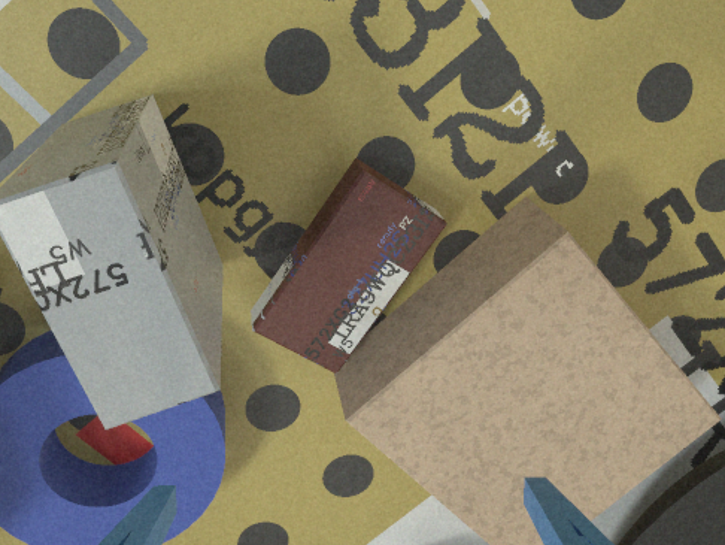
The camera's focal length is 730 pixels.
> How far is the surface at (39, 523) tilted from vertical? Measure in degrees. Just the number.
90
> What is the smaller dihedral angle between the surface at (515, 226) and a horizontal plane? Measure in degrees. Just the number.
90
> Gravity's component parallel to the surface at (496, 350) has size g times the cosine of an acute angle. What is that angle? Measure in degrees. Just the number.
90
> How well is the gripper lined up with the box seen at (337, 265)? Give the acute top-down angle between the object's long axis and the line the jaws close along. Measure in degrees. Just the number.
55
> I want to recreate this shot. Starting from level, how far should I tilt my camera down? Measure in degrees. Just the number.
64
